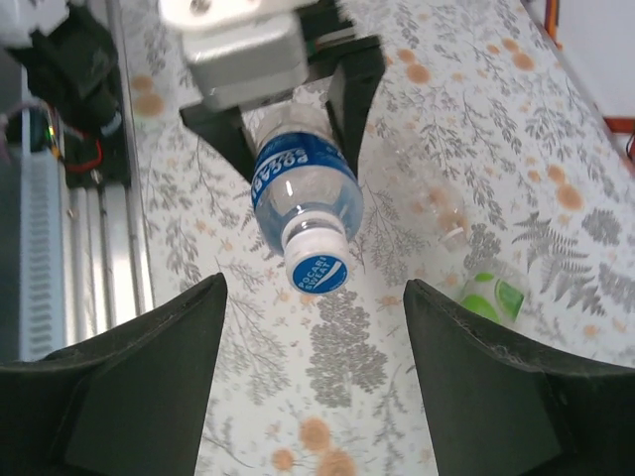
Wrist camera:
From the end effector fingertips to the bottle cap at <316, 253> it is 2.3 cm.
